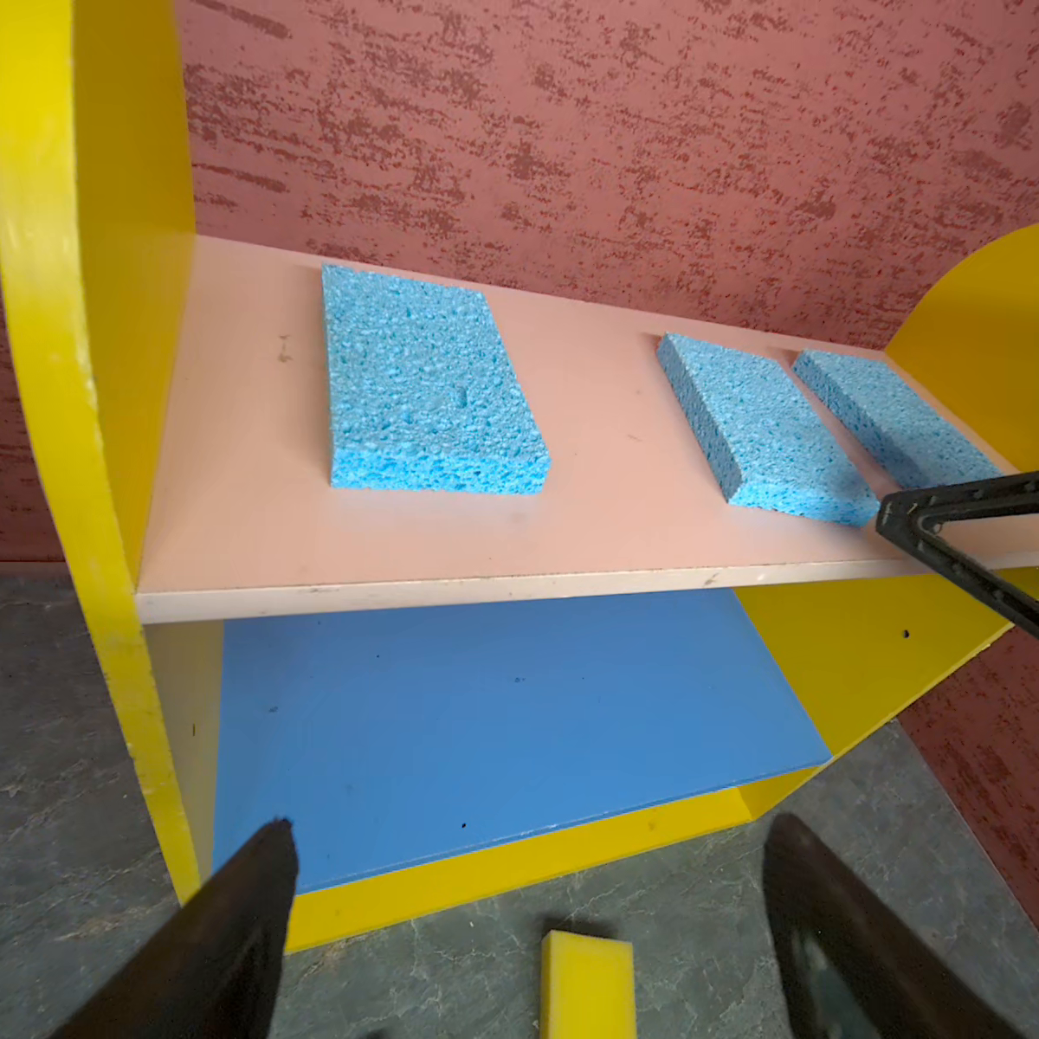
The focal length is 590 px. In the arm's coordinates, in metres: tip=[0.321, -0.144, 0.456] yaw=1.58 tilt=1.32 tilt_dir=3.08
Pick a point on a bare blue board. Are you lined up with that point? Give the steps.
Bare blue board: at (496, 719)
Going straight down, the gripper lands: below the picture
Offset right in the picture ≈ 0.063 m
Offset up in the picture ≈ 0.200 m
Picture right, in the arm's axes = (cos(yaw), sin(yaw)) = (cos(1.58), sin(1.58)) = (-0.009, 1.000)
Picture up, in the arm's axes = (-sin(yaw), cos(yaw)) = (-1.000, -0.009)
Move = offset right * picture right + offset up * picture up = 0.063 * (-0.009, 1.000) + 0.200 * (-1.000, -0.009) = (-0.201, 0.061) m
Target = tip + move = (0.321, -0.144) + (-0.201, 0.061) = (0.120, -0.083) m
Distance to move = sqrt((-0.201)^2 + 0.061^2) = 0.210 m
Lined up (within 0.02 m)? 0.210 >= 0.02, so no
